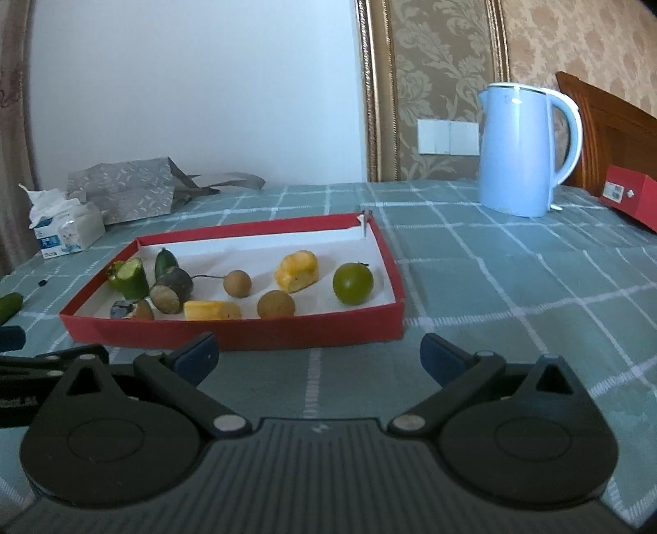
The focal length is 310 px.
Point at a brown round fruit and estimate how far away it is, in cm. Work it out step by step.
Position in the image: (274, 303)
Edge pixels: (257, 304), (294, 302)
Size in the image = √((294 - 257)² + (304 - 302)²) = 37 px
Physical size ≈ 3.1 cm
Depth = focal length × physical size / size in the image = 310 × 3.1 / 37 = 26.0 cm
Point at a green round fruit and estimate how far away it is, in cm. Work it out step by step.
Position in the image: (352, 279)
Edge pixels: (332, 284), (373, 284)
Size in the image = 373 - 332 = 41 px
Physical size ≈ 3.5 cm
Depth = focal length × physical size / size in the image = 310 × 3.5 / 41 = 26.5 cm
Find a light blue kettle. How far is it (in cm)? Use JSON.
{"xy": [518, 177], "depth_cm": 43.0}
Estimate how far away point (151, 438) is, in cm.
4.6
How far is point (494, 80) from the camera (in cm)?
60.2
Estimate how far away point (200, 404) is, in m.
0.06
